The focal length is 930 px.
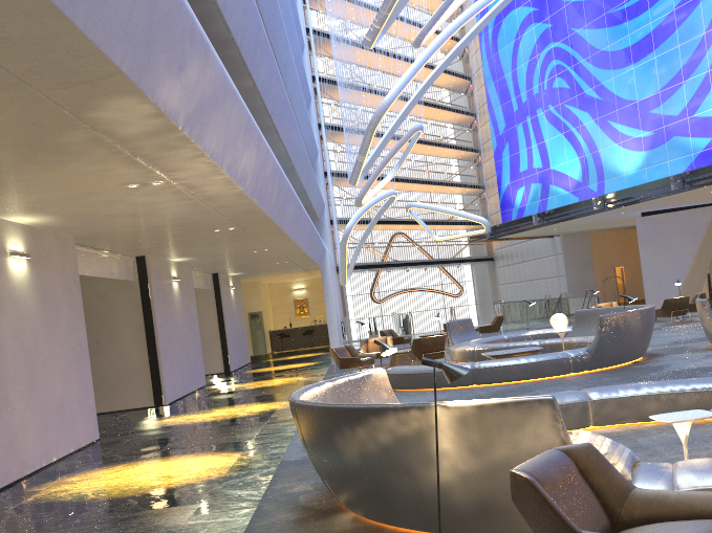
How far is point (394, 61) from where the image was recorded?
58504 millimetres

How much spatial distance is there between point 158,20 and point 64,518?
4907 mm

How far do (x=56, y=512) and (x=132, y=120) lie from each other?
4.12 meters

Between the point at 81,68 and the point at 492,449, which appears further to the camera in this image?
the point at 81,68

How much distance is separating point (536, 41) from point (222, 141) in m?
34.1

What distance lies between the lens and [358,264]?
51.5m

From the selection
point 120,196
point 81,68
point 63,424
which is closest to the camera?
point 81,68

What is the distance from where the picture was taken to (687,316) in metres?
30.2

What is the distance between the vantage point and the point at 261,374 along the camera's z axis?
28.3 m

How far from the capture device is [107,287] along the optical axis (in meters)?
21.2

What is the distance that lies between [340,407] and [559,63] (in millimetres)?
36232

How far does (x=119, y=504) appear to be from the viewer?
30.6 feet

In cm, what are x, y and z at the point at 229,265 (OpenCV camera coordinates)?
(-393, -2, 2892)

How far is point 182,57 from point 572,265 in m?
45.8

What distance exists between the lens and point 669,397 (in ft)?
32.2

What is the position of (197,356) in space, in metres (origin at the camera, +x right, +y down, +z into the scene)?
(-4.37, 2.49, 25.67)

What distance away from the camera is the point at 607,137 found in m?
37.3

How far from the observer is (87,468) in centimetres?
1225

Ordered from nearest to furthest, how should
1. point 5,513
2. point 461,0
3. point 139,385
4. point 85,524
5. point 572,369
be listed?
point 85,524 < point 5,513 < point 572,369 < point 139,385 < point 461,0

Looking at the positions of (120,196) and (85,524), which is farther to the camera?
(120,196)

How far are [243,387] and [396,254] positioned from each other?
32.2m

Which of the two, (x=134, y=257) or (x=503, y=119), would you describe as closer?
(x=134, y=257)

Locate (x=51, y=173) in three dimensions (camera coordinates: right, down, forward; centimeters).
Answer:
(-317, -97, 980)
